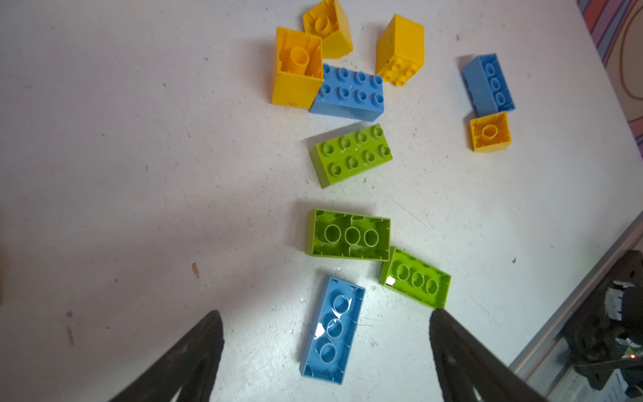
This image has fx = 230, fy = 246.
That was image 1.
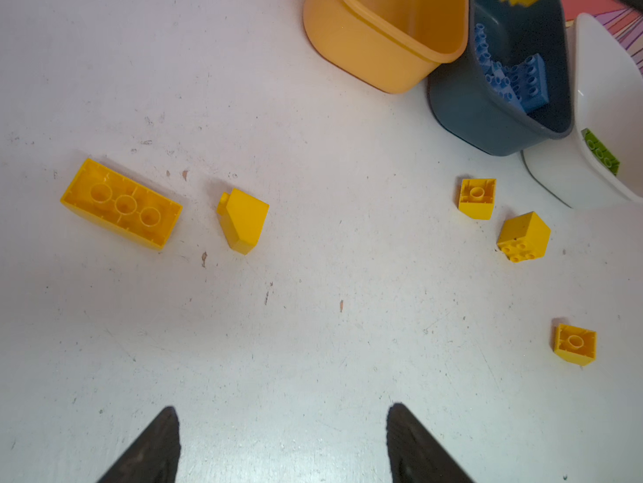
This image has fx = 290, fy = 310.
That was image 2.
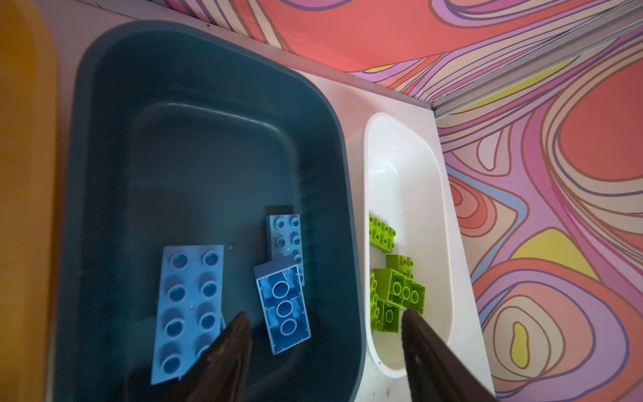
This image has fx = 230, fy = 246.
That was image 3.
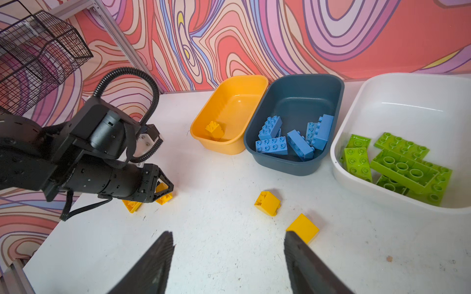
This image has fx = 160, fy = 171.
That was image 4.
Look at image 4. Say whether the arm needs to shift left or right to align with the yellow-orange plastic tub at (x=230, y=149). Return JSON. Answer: {"value": "right"}
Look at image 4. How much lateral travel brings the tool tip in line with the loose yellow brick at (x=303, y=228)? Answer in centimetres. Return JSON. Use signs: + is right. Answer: {"right_cm": 12}
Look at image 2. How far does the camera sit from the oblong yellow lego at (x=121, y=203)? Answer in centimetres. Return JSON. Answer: {"value_cm": 19}
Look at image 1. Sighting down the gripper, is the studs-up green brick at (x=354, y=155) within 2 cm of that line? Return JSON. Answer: {"value": false}
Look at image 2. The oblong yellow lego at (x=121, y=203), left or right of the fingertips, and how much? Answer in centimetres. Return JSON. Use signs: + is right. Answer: {"right_cm": -10}
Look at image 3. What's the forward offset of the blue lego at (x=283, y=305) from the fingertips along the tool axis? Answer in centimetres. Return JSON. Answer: {"value_cm": 6}
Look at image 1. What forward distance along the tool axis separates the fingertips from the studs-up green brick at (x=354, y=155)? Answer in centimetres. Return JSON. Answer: {"value_cm": 12}
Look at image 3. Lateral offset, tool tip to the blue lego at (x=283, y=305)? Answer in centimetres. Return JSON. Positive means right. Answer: {"right_cm": -3}
